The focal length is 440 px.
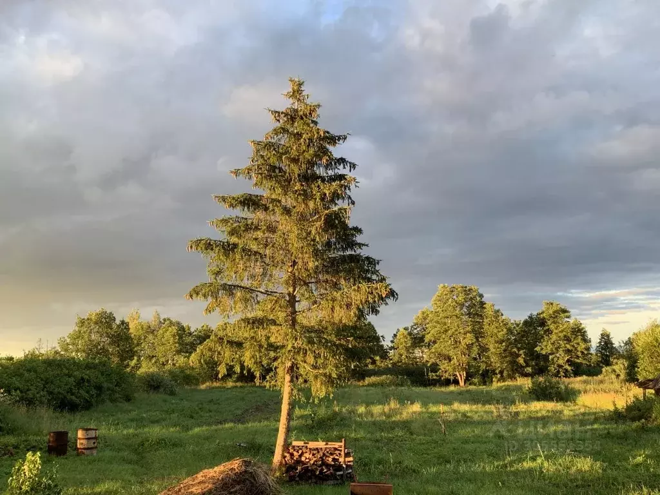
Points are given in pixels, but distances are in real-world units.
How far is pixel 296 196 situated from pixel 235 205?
185 cm

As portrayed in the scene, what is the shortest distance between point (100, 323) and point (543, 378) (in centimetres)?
4959

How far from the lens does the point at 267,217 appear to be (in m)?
13.2

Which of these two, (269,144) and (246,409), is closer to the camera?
(269,144)

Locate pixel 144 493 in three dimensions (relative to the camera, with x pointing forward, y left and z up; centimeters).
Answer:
(1008, 420, -558)

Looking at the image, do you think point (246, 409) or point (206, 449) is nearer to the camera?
point (206, 449)

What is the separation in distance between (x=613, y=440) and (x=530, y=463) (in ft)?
20.4

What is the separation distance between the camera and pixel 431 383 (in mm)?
64562

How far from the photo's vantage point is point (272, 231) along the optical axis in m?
13.2

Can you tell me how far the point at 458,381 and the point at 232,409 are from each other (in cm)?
4385

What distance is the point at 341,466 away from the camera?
12.2 metres

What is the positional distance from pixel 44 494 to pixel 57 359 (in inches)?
1079

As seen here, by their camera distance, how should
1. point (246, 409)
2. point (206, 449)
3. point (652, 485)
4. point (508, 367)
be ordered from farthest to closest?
point (508, 367), point (246, 409), point (206, 449), point (652, 485)

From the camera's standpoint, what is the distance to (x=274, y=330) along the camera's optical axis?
12.2 metres

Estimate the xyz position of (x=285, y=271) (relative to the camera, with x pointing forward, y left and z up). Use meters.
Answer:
(13.18, 1.33, -0.70)

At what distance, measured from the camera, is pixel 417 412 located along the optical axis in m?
24.8

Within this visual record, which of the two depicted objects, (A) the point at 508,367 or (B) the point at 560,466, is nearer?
(B) the point at 560,466

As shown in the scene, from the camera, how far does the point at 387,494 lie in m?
6.67

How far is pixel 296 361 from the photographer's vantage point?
12.4 metres

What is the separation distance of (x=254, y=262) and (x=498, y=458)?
9.99 meters

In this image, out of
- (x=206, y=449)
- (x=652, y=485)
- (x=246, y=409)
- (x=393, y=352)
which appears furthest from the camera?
(x=393, y=352)

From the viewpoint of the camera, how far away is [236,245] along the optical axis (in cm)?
1303

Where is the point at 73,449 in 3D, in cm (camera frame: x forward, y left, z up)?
(1587, 917, -722)
